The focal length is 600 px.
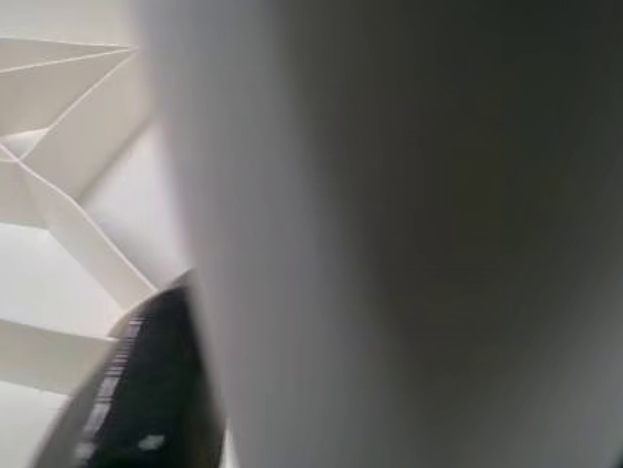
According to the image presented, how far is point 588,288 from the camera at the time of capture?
0.174 ft

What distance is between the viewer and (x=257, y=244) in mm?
57

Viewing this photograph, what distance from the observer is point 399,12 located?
4.3 cm

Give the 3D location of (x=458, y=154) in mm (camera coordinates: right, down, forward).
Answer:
(11, -6, 46)

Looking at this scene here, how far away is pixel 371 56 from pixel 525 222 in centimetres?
1.8

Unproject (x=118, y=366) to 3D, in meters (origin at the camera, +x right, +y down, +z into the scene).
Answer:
(-0.022, 0.015, 0.067)

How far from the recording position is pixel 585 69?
4.2cm

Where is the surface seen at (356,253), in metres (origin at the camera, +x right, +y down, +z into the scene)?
(0.004, 0.002, 0.052)

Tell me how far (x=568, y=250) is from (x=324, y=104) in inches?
0.94

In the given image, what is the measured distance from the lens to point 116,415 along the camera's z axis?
0.062 meters

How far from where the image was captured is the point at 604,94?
43 millimetres

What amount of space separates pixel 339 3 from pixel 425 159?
0.045 ft

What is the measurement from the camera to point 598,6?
0.132 feet

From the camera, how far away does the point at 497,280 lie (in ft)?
0.168

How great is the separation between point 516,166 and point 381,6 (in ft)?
0.052

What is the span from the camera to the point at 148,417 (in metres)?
0.062

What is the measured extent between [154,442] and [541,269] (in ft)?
0.135
